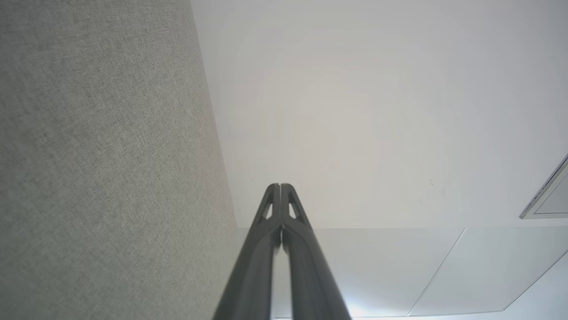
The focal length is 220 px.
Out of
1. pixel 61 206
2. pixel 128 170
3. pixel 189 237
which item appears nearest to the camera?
pixel 61 206

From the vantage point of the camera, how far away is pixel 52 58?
0.397ft

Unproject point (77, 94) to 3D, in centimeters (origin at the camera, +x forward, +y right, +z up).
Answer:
(13.7, -13.4, 3.9)

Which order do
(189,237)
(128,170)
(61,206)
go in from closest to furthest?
(61,206) → (128,170) → (189,237)

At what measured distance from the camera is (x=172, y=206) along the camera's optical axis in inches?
9.18

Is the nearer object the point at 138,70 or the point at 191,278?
the point at 138,70

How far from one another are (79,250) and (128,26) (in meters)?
0.177

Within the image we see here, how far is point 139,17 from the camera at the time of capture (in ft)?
0.632

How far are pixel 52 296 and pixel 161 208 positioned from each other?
0.335ft

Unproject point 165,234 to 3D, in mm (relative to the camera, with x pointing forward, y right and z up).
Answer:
(219, -119, -80)

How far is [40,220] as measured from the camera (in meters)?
0.115

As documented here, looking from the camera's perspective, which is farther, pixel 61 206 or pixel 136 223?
pixel 136 223

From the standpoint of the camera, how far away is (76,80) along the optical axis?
0.444ft

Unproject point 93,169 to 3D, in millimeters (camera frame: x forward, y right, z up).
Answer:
(147, -131, -10)

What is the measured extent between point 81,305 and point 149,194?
0.293 ft

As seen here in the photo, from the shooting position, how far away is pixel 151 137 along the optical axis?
0.671 ft

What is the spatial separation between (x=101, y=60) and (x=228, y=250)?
0.369m

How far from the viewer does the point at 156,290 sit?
20.5 centimetres

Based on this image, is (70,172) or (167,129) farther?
(167,129)

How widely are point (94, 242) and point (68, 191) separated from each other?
41mm

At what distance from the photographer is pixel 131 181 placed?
179 mm

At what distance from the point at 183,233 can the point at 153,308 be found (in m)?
0.074

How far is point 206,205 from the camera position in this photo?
321 mm
